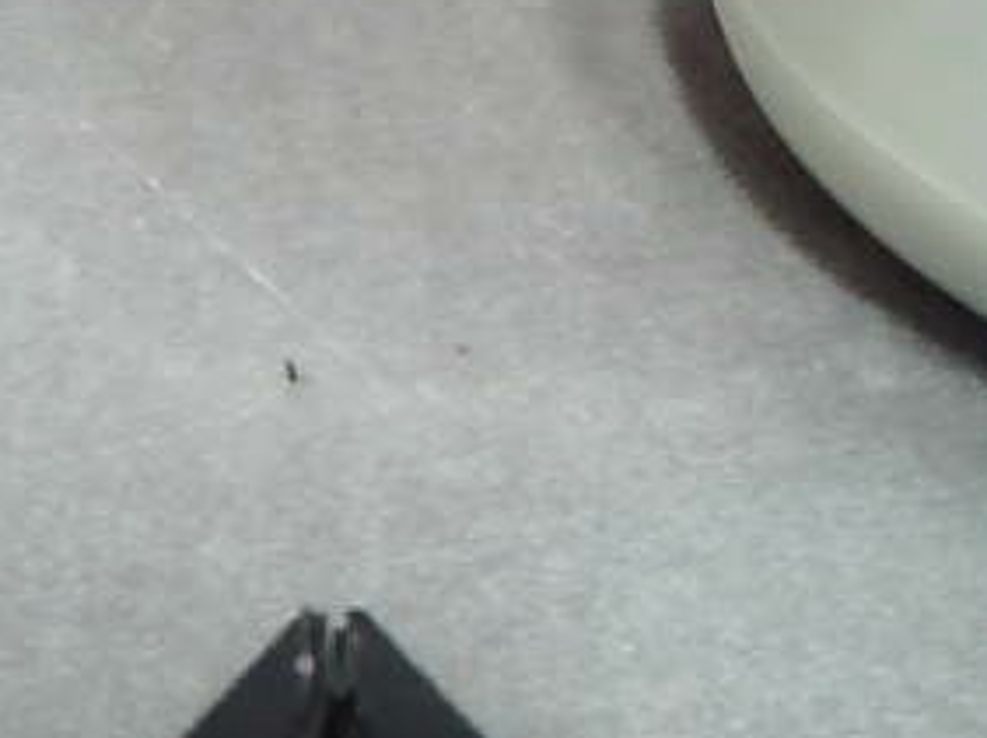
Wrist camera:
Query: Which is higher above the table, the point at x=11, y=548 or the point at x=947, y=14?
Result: the point at x=947, y=14
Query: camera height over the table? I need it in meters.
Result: approx. 0.182 metres
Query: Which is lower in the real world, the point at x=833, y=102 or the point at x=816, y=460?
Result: the point at x=816, y=460
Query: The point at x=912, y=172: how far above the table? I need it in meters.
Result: approx. 0.034 metres
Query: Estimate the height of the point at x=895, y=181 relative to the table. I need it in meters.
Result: approx. 0.030 metres
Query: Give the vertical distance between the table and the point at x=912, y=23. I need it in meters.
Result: approx. 0.055 metres
